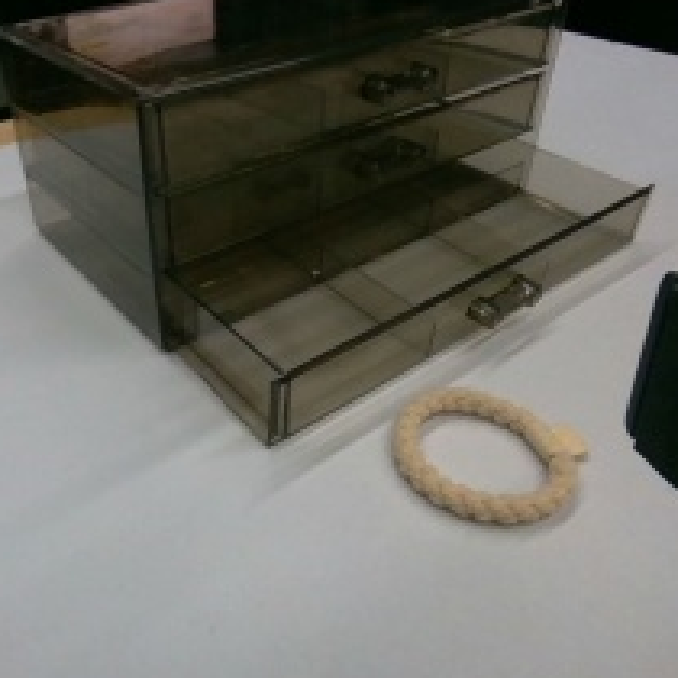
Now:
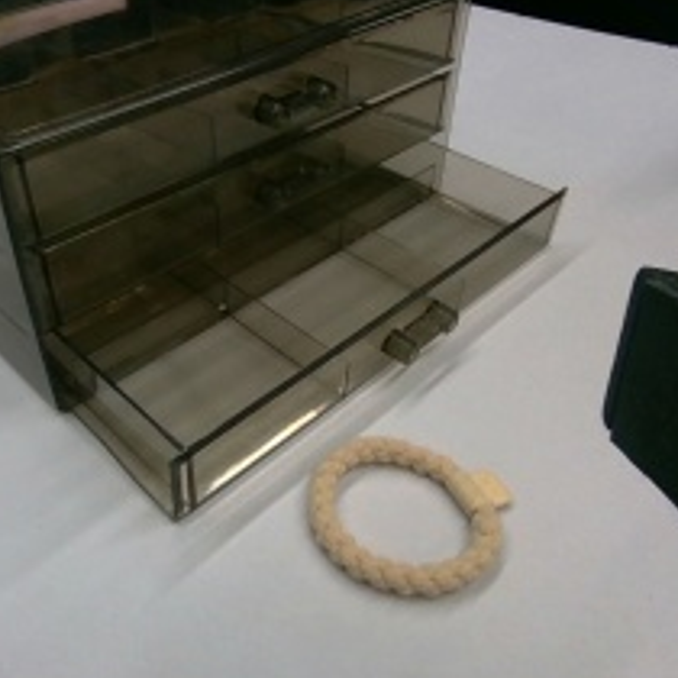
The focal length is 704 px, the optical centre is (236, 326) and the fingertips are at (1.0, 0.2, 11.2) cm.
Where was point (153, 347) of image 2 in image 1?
[253, 301]
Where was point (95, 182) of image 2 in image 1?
[218, 139]
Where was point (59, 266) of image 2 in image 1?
[180, 212]
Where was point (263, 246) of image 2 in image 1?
[355, 224]
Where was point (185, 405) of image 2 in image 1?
[280, 353]
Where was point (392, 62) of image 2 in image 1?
[487, 62]
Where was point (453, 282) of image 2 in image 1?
[537, 262]
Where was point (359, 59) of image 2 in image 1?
[457, 55]
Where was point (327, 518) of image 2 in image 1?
[411, 450]
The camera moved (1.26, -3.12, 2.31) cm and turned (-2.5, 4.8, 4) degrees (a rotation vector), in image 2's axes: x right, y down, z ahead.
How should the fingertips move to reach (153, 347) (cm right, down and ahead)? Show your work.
Same point in image 1: (253, 301)
Lens distortion: small
Without the rotation = (253, 301) rotated by (2.5, -4.8, -4) degrees = (191, 271)
Disparity in y = 271 - 347 = -76 px
Pixels from centre = 271 - 326 = -55 px
Depth = (focal length * move down - pixels from centre * move ahead) / disparity = (704 * (-3.12) - (-55) * 2.31) / (-76) = (-2196.48 - (-127.05)) / (-76) = -2069.43 / (-76) = 27.2 cm
Right of the camera = (x - centre x) * depth / focal length = (153 - 236) * 27.2 / 704 = -3.2 cm
Down from the camera = (y - centre y) * depth / focal length = (347 - 326) * 27.2 / 704 = 0.8 cm
From the fingertips = (right, down, depth) - fingertips = (-3.2, 0.8, 27.2) - (1.0, 0.2, 11.2) = (-4.2, 0.6, 16.0) cm
If I closed now, would that point be between the fingertips? no
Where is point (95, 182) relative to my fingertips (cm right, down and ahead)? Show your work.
Same point in image 1: (218, 139)
Lens distortion: small
Without the rotation = (218, 139) rotated by (2.5, -4.8, -4) degrees = (144, 108)
Disparity in y = 108 - 182 = -74 px
Pixels from centre = 108 - 326 = -218 px
Depth = (focal length * move down - pixels from centre * move ahead) / disparity = (704 * (-3.12) - (-218) * 2.31) / (-74) = (-2196.48 - (-503.58)) / (-74) = -1692.9 / (-74) = 22.9 cm
Right of the camera = (x - centre x) * depth / focal length = (95 - 236) * 22.9 / 704 = -4.6 cm
Down from the camera = (y - centre y) * depth / focal length = (182 - 326) * 22.9 / 704 = -4.7 cm
From the fingertips = (right, down, depth) - fingertips = (-4.6, -4.7, 22.9) - (1.0, 0.2, 11.2) = (-5.6, -4.9, 11.7) cm
If I closed now, would that point be between the fingertips? no
